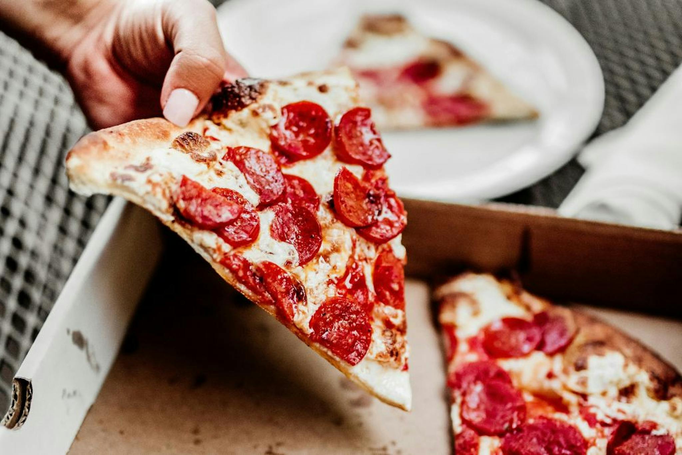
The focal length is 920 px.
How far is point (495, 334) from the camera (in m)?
0.522
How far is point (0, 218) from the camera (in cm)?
57.4
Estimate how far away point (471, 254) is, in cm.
56.5
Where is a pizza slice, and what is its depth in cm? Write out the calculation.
Location: (279, 212)
Opposite edges: (148, 119), (407, 346)
Size in pixels = √((407 - 148)² + (346 - 119)²) = 344 px
Physical size ≈ 16.5 cm
Depth = focal length × physical size / size in pixels = 920 × 16.5 / 344 = 44.1 cm
